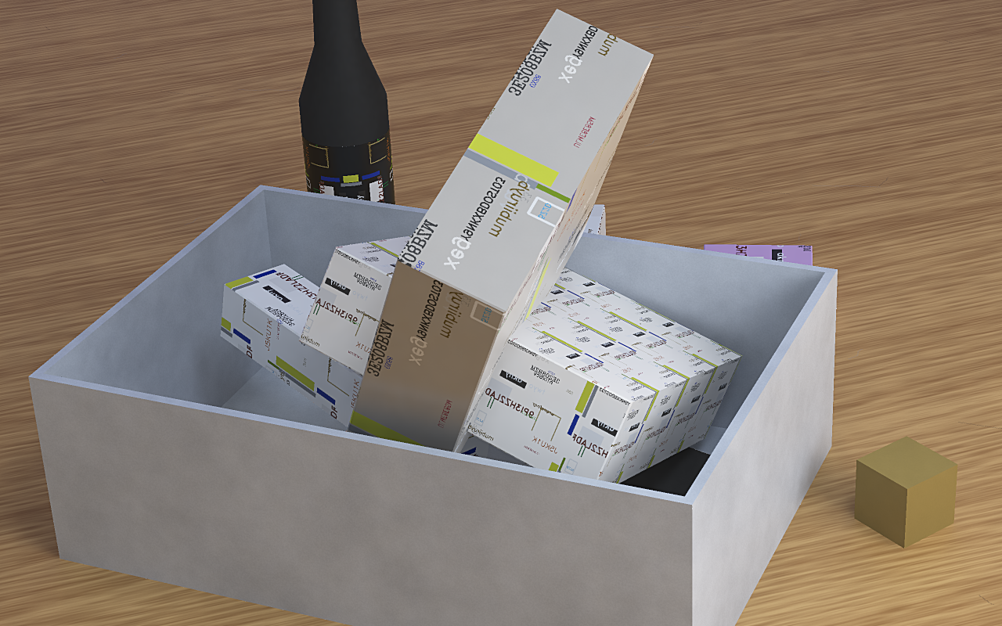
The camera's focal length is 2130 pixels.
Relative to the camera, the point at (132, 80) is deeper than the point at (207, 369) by 0.53 m.
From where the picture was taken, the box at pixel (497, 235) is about 1.03 m away.
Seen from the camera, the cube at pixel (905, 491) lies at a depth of 1.17 m.
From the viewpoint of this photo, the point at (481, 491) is 1.07 m away.
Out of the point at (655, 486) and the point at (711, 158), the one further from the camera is the point at (711, 158).
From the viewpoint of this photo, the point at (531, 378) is 1.09 m away.
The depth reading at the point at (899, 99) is 1.75 m.
